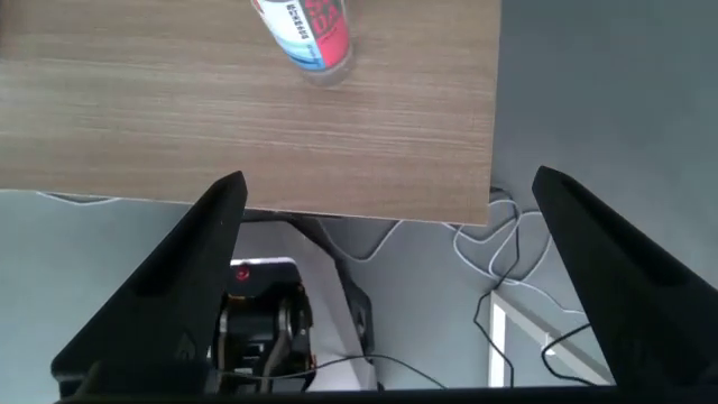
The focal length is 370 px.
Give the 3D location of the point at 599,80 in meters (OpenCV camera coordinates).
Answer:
(0.742, -0.366, 1.103)

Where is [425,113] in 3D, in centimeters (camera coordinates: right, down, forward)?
(6.6, -8.4, 35.4)

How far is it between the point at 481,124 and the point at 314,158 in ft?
0.542

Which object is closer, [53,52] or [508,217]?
[53,52]

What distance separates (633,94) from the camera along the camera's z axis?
109.7cm

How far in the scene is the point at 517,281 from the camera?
1.102 metres

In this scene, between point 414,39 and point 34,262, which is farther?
point 34,262

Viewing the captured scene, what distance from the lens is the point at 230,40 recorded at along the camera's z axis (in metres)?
0.368

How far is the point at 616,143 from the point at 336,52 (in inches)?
44.90

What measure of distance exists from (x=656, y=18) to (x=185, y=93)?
4.592ft

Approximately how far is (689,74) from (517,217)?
2.227 ft

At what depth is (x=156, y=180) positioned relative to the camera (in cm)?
36.4

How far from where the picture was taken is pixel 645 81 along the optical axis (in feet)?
3.603

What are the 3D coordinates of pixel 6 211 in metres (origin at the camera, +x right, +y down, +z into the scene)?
(-1.144, 0.039, 1.172)

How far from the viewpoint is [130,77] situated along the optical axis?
14.61 inches

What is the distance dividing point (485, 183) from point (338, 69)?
17.3cm

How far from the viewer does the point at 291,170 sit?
35.8cm

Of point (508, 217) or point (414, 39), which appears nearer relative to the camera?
point (414, 39)

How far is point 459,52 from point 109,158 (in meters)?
0.368

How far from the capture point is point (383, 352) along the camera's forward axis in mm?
1106

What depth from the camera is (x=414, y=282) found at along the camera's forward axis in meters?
1.112
